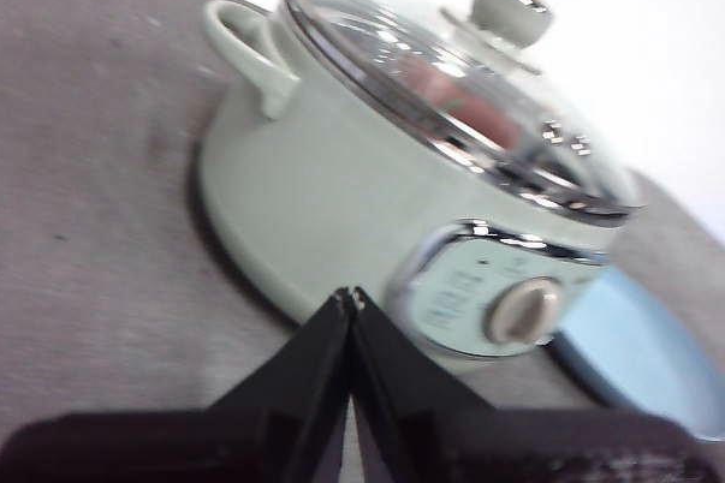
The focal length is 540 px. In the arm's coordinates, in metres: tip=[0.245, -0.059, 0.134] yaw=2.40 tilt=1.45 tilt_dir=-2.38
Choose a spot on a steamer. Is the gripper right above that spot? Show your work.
Steamer: at (352, 196)
Where the gripper would land: below the picture
Offset right in the picture ~ 0.017 m
Offset up in the picture ~ 0.112 m
Picture right, in the arm's axes = (cos(yaw), sin(yaw)) = (cos(2.40), sin(2.40)) = (-0.737, 0.675)
Picture up, in the arm's axes = (-sin(yaw), cos(yaw)) = (-0.675, -0.737)
Move = offset right * picture right + offset up * picture up = 0.017 * (-0.737, 0.675) + 0.112 * (-0.675, -0.737) = (-0.088, -0.071) m
Target = tip + move = (0.245, -0.059) + (-0.088, -0.071) = (0.157, -0.130) m
Distance to move = sqrt((-0.088)**2 + (-0.071)**2) = 0.113 m
Lined up (within 0.02 m)? 0.113 >= 0.02, so no
